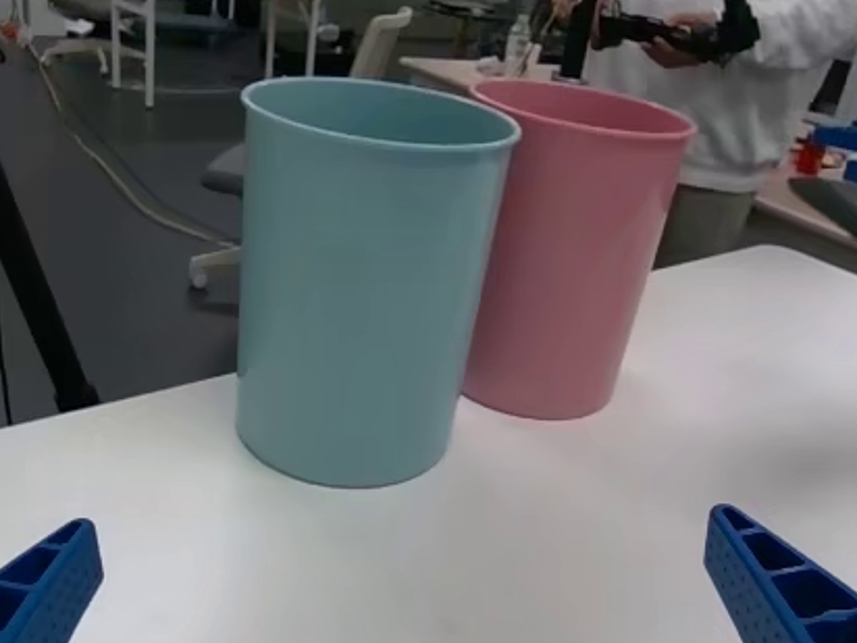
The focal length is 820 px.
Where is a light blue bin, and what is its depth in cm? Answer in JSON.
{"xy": [367, 244], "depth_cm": 38.8}
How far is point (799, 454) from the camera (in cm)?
58.1
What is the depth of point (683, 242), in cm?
124.5
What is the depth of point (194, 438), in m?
0.48
